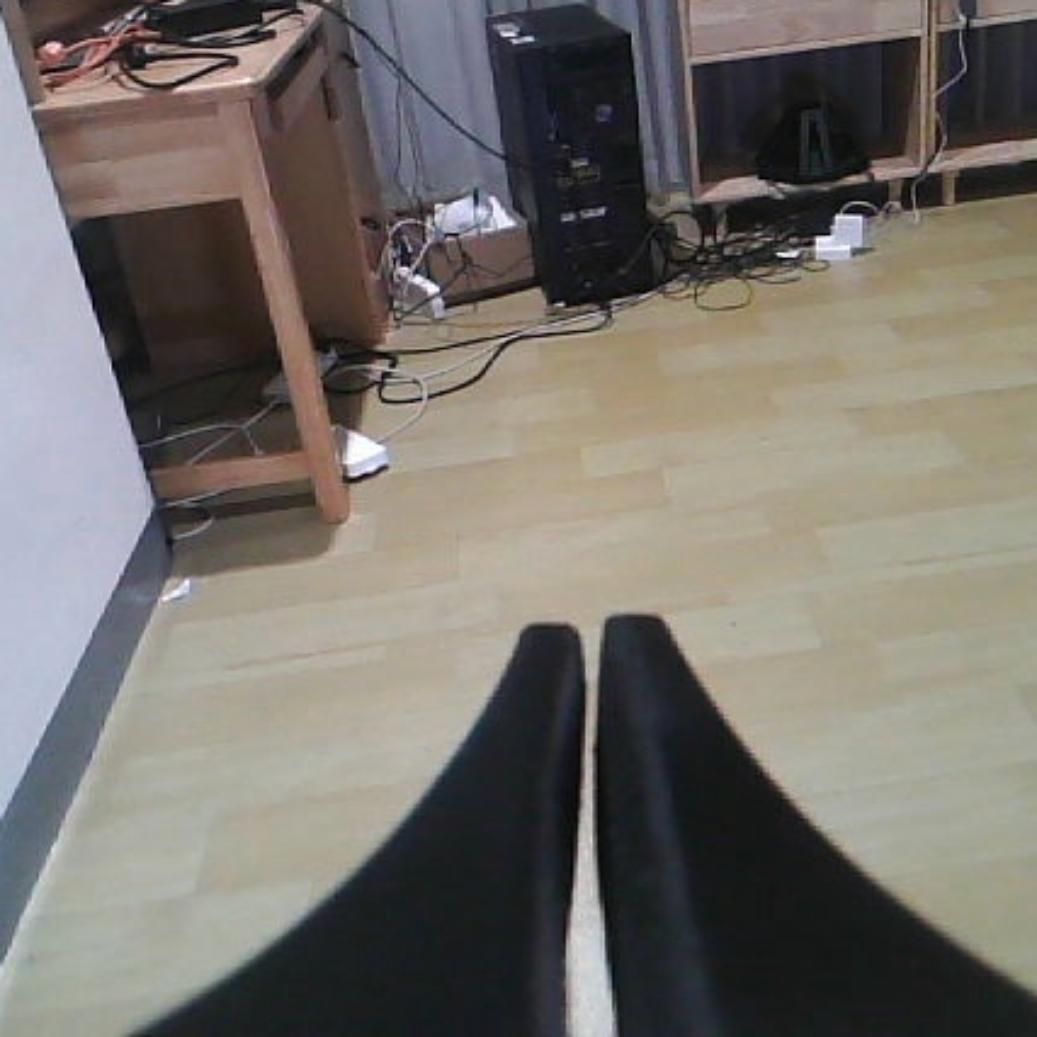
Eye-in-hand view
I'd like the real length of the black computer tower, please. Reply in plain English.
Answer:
Around 0.69 meters long.
